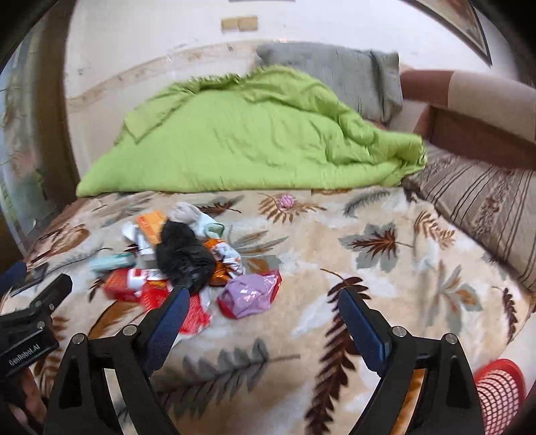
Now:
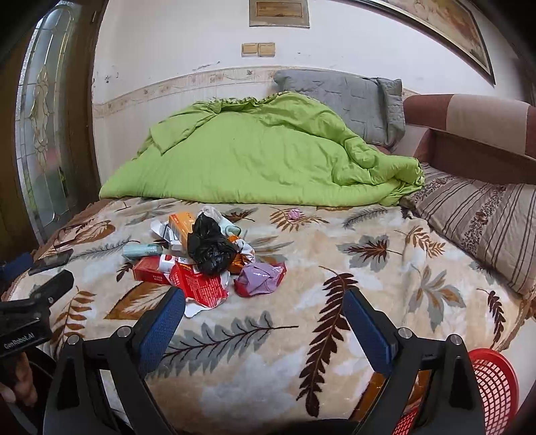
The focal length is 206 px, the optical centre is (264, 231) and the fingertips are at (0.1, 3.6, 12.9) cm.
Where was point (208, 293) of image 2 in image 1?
[187, 317]
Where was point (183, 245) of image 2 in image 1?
[155, 255]
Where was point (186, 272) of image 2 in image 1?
[157, 292]
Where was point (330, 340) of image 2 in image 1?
[339, 371]
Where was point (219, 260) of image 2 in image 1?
[195, 278]
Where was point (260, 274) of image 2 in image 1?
[248, 291]
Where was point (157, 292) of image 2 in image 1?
[131, 315]
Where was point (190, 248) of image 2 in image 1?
[160, 262]
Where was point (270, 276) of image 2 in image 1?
[261, 293]
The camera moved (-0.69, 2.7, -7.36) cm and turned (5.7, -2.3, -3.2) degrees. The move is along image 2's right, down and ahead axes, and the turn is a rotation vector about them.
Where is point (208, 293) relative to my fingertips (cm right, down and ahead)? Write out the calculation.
In image 1: (187, 317)
Lens distortion: too large to triangulate
Depth by eye ≈ 27.7 cm
Right of the camera ≈ -8.0 cm
Down from the camera ≈ 8.9 cm
Offset = (right, down, depth) − fingertips = (-8.0, 8.9, 27.7) − (0.1, 3.6, 12.9) = (-8.1, 5.3, 14.8) cm
Between the fingers? no
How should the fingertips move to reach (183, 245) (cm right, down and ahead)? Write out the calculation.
In image 1: (155, 255)
Lens distortion: significant, but it mostly cancels in the depth
Corrected for the turn = (155, 255) rotated by (-5.7, 2.3, 3.2) degrees = (162, 269)
Disparity in y = 269 − 245 = 24 px
Pixels from centre = 269 − 231 = 38 px
Depth = (focal length × move down − pixels from centre × move ahead) / disparity = (206 × 2.7 − 38 × (-7.36)) / 24 = (556.2 − (-279.68)) / 24 = 835.88 / 24 = 34.8 cm
Right of the camera ≈ -14.5 cm
Down from the camera ≈ 2.5 cm
Offset = (right, down, depth) − fingertips = (-14.5, 2.5, 34.8) − (0.1, 3.6, 12.9) = (-14.6, -1.1, 21.9) cm
Between the fingers? no
